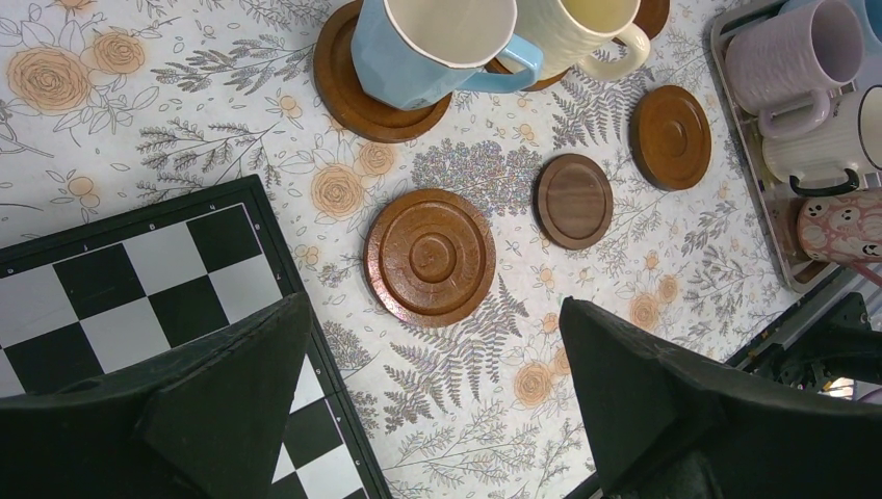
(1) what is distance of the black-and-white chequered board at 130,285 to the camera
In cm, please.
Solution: It's about 27cm away.
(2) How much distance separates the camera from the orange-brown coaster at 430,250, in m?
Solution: 0.36m or so.
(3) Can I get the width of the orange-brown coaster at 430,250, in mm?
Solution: The orange-brown coaster at 430,250: about 109mm.
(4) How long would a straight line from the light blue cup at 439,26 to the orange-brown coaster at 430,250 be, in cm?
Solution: 16cm or so.
